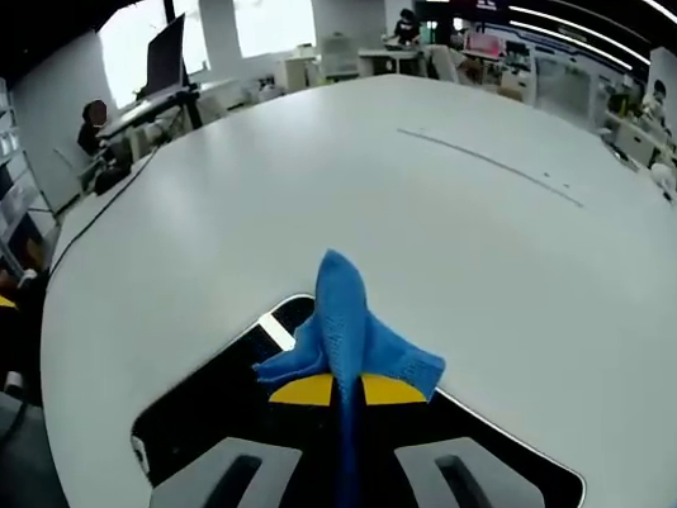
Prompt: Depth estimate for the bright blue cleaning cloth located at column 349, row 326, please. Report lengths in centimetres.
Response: It's about 11.3 centimetres away.

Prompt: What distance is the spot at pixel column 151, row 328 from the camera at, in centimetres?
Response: That's 15.9 centimetres.

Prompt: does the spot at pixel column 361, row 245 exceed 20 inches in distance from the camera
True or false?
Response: False.

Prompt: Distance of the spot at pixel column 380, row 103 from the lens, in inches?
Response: About 20.4 inches from the camera.

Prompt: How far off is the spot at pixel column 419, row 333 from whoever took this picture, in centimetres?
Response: The camera is 14.6 centimetres from the spot at pixel column 419, row 333.

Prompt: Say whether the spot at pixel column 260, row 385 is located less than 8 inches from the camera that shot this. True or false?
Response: True.

